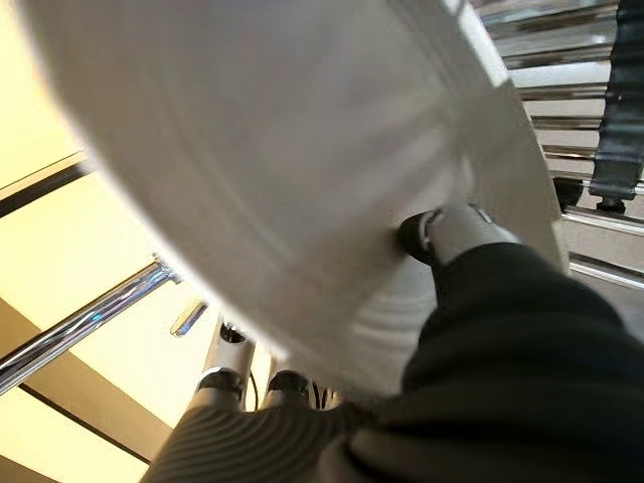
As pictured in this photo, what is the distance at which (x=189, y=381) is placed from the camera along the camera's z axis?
0.468 meters

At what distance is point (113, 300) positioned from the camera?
27.0 cm

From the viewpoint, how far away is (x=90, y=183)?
306 mm

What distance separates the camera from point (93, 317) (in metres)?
0.262

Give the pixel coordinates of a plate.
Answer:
(302,182)
